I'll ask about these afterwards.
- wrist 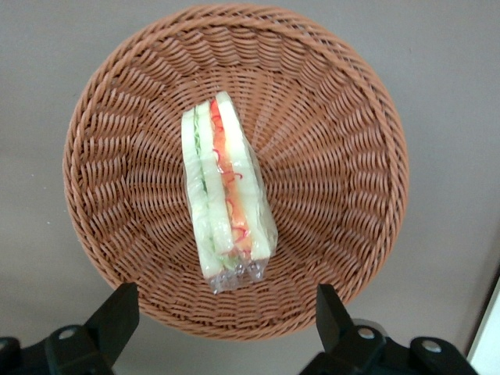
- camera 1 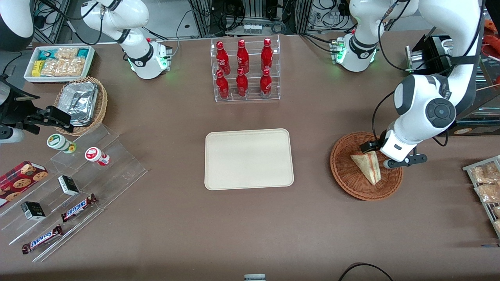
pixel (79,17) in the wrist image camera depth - 277 mm
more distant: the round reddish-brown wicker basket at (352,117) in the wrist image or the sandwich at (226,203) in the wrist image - The round reddish-brown wicker basket
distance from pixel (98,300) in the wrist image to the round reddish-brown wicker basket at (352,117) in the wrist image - 336 mm
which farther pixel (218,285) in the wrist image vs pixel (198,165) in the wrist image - Pixel (198,165) in the wrist image
